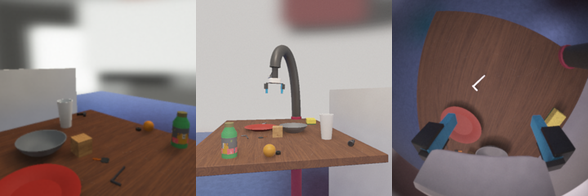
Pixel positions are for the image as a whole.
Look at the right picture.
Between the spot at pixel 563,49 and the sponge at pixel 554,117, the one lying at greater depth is the sponge at pixel 554,117.
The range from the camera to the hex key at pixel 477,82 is 32 cm.
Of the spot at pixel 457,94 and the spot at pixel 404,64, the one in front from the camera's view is the spot at pixel 457,94.
